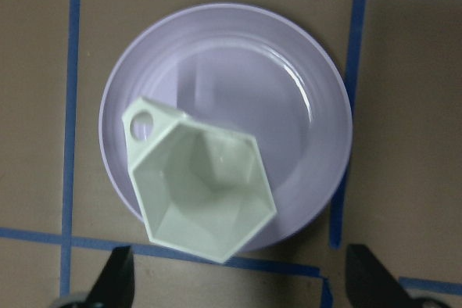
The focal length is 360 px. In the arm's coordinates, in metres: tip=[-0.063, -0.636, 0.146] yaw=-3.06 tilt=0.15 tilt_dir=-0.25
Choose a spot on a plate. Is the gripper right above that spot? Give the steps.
Plate: at (235, 65)
Where the gripper would land: (252, 181)
Error right in the image ≈ -0.013 m
Error up in the image ≈ 0.096 m
Image right, in the arm's axes = (cos(yaw), sin(yaw)) = (cos(-3.06), sin(-3.06)) = (-0.997, -0.082)
Image up, in the arm's axes = (-sin(yaw), cos(yaw)) = (0.082, -0.997)
Move = error right × image right + error up × image up = -0.013 × (-0.997, -0.082) + 0.096 × (0.082, -0.997) = (0.021, -0.095) m
Target = tip + move = (-0.063, -0.636) + (0.021, -0.095) = (-0.042, -0.731) m
Distance to move = √(0.021² + (-0.095)²) = 0.097 m
Lined up (within 0.02 m)? 0.097 ≥ 0.02, so no
